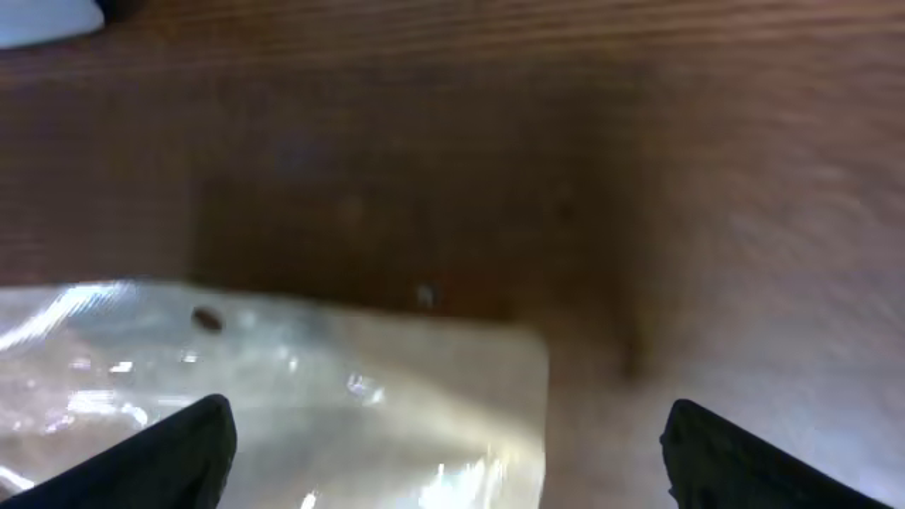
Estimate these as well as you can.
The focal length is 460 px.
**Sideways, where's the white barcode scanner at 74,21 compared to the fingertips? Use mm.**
110 mm to the left

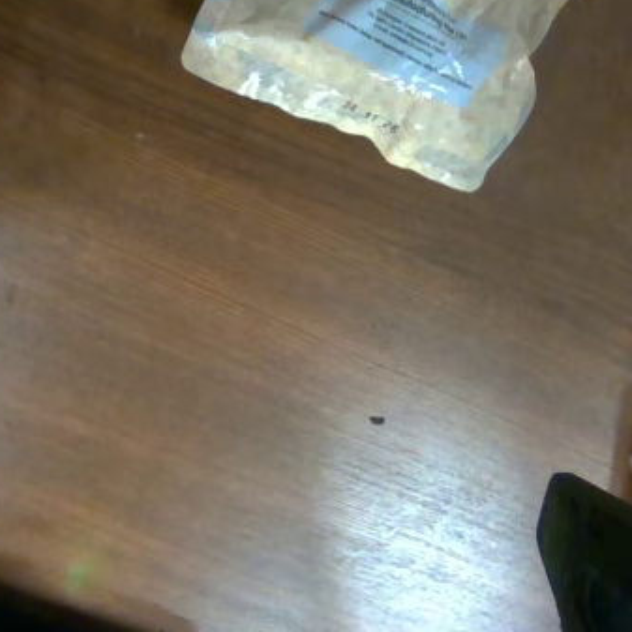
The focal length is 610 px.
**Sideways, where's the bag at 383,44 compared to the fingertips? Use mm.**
53 mm to the right

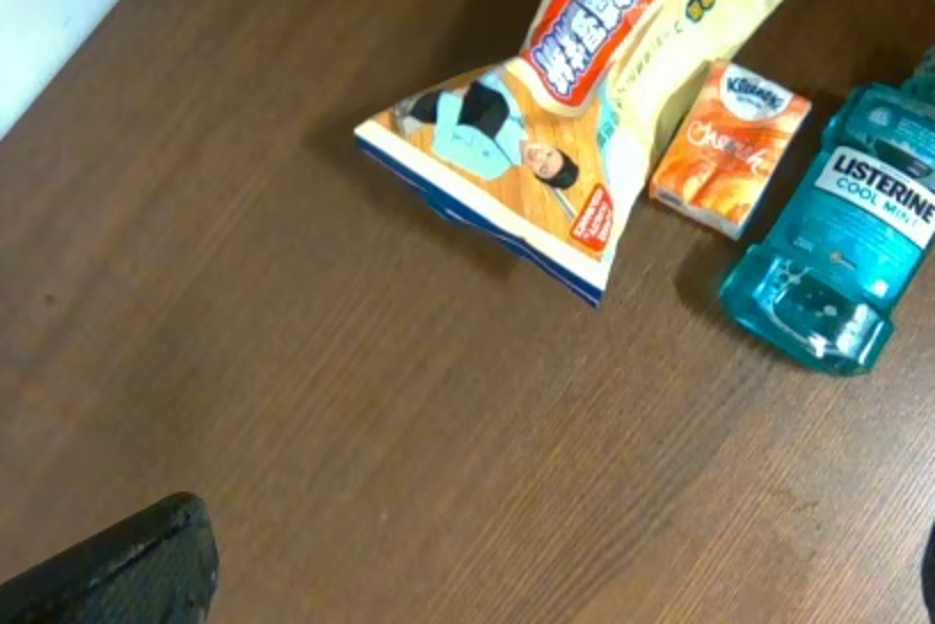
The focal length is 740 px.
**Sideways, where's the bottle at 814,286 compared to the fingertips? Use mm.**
113 mm to the right

